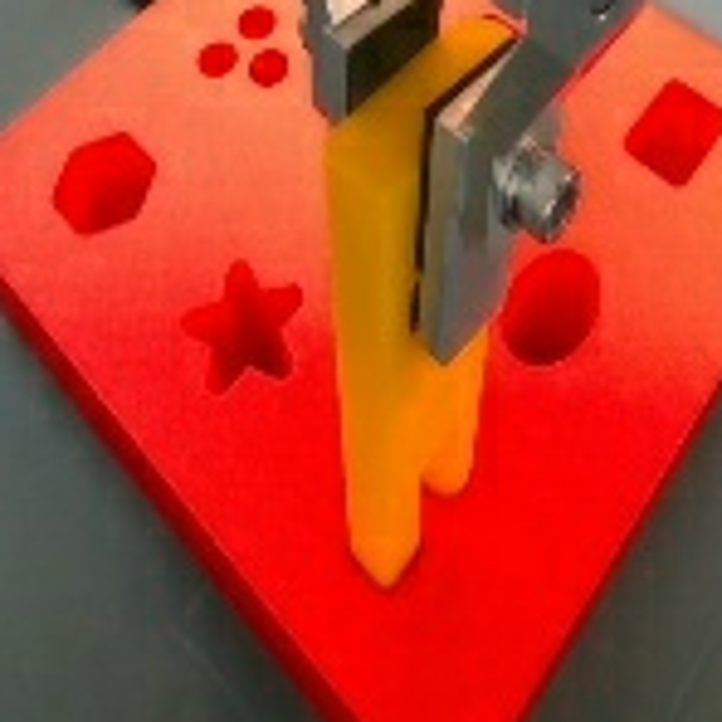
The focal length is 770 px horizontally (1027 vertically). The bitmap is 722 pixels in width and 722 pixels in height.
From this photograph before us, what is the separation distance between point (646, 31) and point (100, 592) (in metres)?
0.247

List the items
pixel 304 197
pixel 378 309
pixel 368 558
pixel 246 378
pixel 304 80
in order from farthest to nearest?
pixel 304 80
pixel 304 197
pixel 246 378
pixel 368 558
pixel 378 309

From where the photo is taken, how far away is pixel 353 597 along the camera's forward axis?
0.649 ft

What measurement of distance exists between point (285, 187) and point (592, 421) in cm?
11.5

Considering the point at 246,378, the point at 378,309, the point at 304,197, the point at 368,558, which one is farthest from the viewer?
the point at 304,197

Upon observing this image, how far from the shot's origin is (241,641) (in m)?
0.243

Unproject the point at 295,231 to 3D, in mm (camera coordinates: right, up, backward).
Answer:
(-21, 31, -251)

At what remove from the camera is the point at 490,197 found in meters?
0.113

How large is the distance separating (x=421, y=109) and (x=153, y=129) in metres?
0.174

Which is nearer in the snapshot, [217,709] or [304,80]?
[217,709]

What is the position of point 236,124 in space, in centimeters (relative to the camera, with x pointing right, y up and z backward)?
(-4.4, 6.2, -27.3)

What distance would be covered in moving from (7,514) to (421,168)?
0.208 meters

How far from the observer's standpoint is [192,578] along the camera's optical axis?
253 mm

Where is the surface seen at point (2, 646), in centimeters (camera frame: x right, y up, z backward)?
(-11.7, -7.0, -24.5)

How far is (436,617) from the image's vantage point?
195mm

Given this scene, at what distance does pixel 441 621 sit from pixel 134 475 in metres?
0.120

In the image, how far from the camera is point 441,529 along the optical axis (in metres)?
0.205

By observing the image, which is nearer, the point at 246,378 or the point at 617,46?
the point at 246,378

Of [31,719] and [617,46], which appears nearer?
[31,719]

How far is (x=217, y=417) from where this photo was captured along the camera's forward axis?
22.3 cm

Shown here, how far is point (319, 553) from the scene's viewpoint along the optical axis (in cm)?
20.4

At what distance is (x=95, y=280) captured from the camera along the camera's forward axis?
24.6 cm

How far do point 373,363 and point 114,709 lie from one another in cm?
14.9
